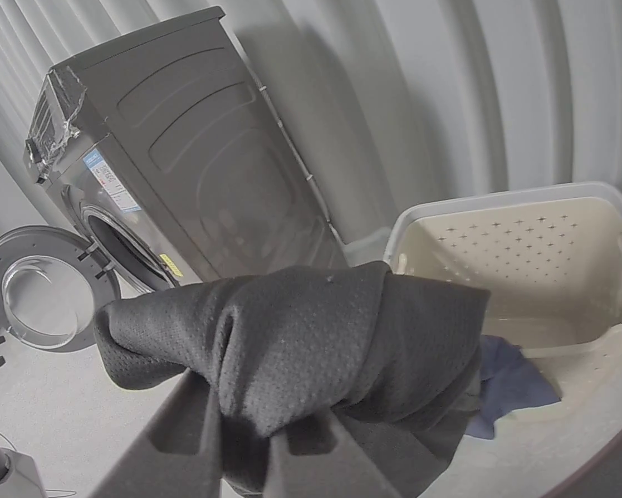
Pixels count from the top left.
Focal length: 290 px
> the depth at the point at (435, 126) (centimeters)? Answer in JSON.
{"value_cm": 71.2}
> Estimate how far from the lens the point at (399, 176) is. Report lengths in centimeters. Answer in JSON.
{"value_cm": 78.9}
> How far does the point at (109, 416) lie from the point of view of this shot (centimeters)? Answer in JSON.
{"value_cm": 82.5}
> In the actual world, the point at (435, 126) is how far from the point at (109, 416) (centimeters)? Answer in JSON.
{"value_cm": 138.7}
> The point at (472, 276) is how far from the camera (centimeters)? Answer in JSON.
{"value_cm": 59.2}
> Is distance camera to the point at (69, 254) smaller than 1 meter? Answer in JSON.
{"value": true}
